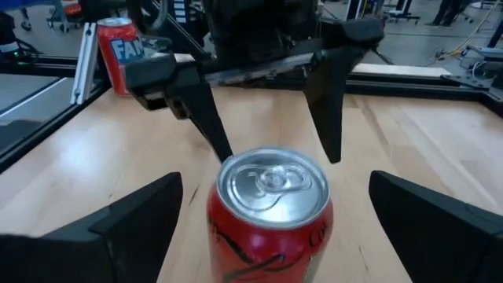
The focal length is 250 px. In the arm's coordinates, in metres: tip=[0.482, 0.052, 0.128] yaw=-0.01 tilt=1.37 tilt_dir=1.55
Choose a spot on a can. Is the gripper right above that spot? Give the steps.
Can: pixel (271, 216)
Where the gripper would land: (273, 196)
Gap right in the picture ≈ -0.001 m
Gap up in the picture ≈ -0.009 m
Picture right, in the arm's axes = (cos(yaw), sin(yaw)) = (cos(-0.01), sin(-0.01)) = (1.000, -0.010)
Picture up, in the arm's axes = (-sin(yaw), cos(yaw)) = (0.010, 1.000)
Move = gap right × picture right + gap up × picture up = -0.001 × (1.000, -0.010) + (-0.009) × (0.010, 1.000) = (-0.001, -0.009) m
Target = tip + move = (0.482, 0.052) + (-0.001, -0.009) = (0.481, 0.043) m
Length of the move = √((-0.001)² + (-0.009)²) = 0.009 m
Lined up (within 0.02 m)? 0.009 < 0.02, so yes
